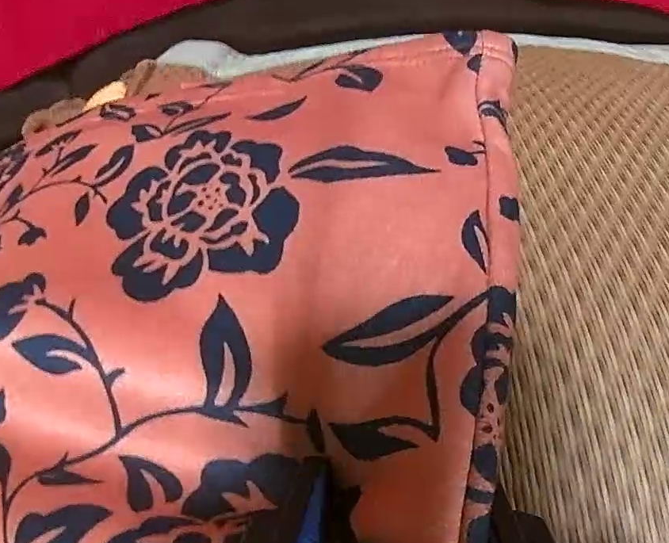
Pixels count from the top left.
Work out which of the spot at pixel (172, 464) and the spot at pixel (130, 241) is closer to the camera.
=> spot at pixel (172, 464)
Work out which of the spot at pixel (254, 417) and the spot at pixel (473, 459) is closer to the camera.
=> spot at pixel (473, 459)
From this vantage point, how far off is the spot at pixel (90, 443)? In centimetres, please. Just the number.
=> 13.0
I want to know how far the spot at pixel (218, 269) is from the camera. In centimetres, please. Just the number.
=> 14.3
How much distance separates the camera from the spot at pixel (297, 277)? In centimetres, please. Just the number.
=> 13.4
